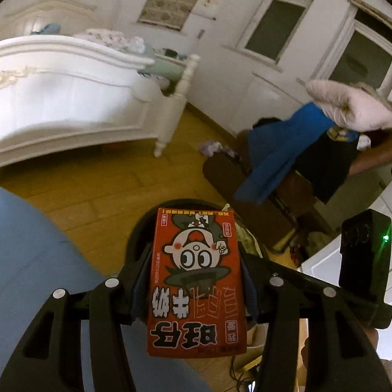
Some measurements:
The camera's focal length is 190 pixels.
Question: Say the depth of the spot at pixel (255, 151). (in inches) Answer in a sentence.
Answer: That's 35.3 in.

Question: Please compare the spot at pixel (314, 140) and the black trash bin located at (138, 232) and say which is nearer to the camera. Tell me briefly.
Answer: Should be the black trash bin located at (138, 232).

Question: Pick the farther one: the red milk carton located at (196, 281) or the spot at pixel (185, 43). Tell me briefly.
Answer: Farther: the spot at pixel (185, 43)

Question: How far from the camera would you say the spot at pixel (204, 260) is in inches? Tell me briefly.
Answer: 3.7 in.

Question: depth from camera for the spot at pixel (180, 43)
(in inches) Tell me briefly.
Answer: About 71.6 in from the camera.

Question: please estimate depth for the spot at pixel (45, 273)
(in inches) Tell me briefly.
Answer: Estimated at 3.8 in.

